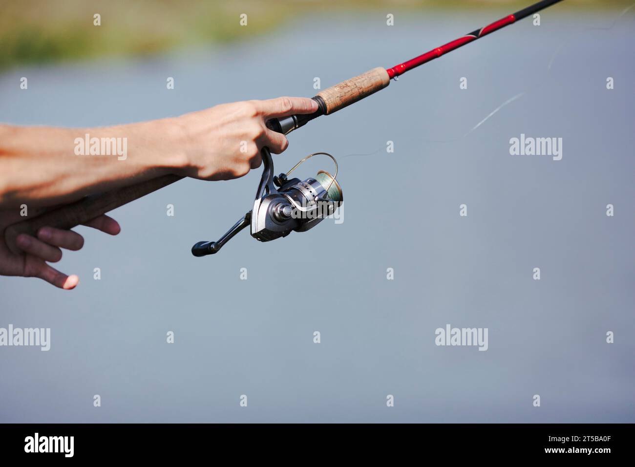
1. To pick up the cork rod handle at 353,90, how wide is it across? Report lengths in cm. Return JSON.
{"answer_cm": 2.5}
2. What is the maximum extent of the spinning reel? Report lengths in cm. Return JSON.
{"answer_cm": 16.9}
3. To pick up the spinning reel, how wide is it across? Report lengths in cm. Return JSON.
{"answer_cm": 9.1}
